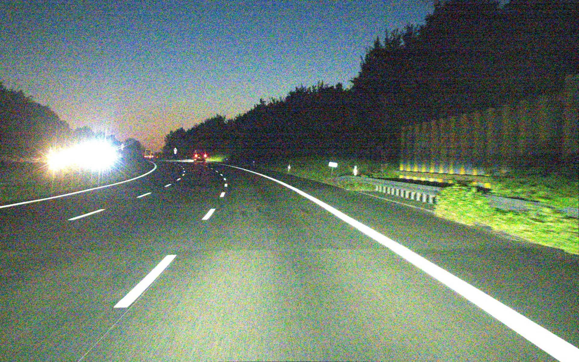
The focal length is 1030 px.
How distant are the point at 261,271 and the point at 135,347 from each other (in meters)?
6.00

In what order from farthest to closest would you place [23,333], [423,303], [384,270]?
[384,270]
[423,303]
[23,333]

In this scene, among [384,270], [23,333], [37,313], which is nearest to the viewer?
[23,333]

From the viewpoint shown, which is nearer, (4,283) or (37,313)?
(37,313)

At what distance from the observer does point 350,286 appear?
13028mm

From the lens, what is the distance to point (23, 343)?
8.83 metres

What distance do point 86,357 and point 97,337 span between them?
98 centimetres

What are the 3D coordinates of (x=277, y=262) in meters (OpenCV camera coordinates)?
(-0.15, 1.32, 16.13)

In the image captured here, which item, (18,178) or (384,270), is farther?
(18,178)

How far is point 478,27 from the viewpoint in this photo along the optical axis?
198ft

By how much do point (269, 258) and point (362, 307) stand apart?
19.1ft

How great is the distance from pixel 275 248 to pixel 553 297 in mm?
7444

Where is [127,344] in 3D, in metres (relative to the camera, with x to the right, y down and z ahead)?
(-1.35, 1.40, 8.74)

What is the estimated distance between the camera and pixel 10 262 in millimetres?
16135

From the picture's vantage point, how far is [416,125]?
57.4 m

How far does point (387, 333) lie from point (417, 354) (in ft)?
4.26

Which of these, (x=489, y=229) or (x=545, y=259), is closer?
(x=545, y=259)

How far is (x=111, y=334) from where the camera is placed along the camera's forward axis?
362 inches

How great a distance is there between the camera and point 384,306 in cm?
1124

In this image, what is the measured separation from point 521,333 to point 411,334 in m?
1.02

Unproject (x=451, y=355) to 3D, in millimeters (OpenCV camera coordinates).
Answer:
(1324, 1425, 8342)

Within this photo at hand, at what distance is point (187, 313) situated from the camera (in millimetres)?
10541

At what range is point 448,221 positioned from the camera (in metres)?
26.7
